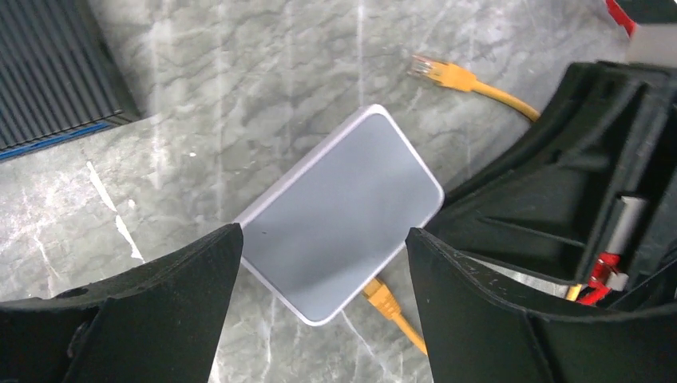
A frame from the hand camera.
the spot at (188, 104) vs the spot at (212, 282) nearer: The spot at (212, 282)
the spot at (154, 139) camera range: 16 centimeters
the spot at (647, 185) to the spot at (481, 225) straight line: 7 centimeters
